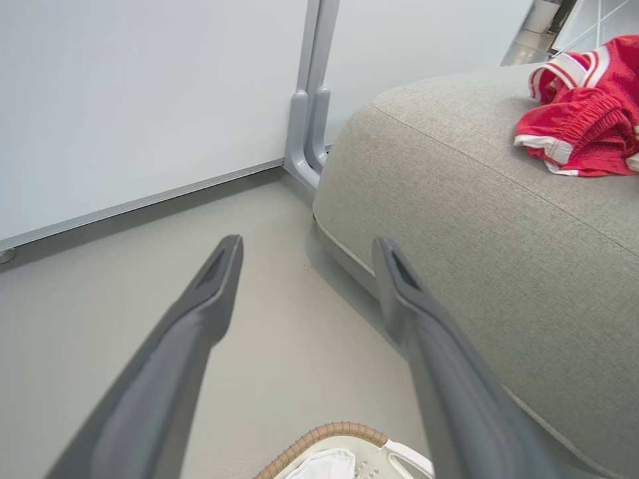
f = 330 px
> Compute the depth of the spot at pixel <478, 132> in camera coordinates. Roughly is fine. Answer in a sentence.
The camera is separated from the spot at pixel <478, 132> by 397 millimeters.
> At what distance from the camera does the spot at pixel <514, 169> appear? Roughly is fine. Answer in a sentence.
The spot at pixel <514, 169> is at a depth of 364 millimeters.
> Compute the depth of the spot at pixel <354, 271> in camera coordinates. Roughly is fine. Answer in a sentence.
Seen from the camera, the spot at pixel <354, 271> lies at a depth of 548 millimeters.
